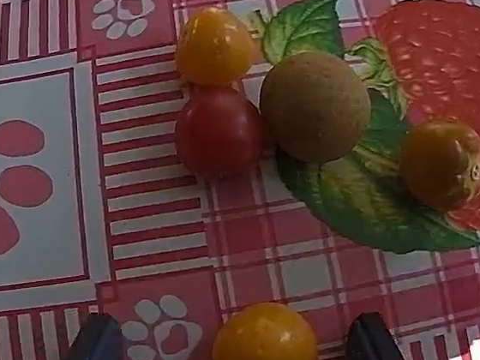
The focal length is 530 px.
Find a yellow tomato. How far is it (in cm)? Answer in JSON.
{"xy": [263, 346], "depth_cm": 10.7}
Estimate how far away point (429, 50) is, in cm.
15.0
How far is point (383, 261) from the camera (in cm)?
13.1
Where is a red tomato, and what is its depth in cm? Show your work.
Pixel: (220, 134)
Edge pixels: (175, 133), (265, 133)
Size in pixels = 265 - 175 = 90 px
Physical size ~ 2.2 cm
Distance = focal length * physical size / size in pixels = 530 * 2.2 / 90 = 13.0 cm
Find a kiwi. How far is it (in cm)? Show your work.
Pixel: (315, 107)
Edge pixels: (277, 64), (351, 149)
Size in pixels = sqrt((351 - 277)**2 + (149 - 64)**2) = 113 px
Physical size ~ 2.7 cm
Distance = focal length * physical size / size in pixels = 530 * 2.7 / 113 = 12.7 cm
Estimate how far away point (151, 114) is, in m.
0.144
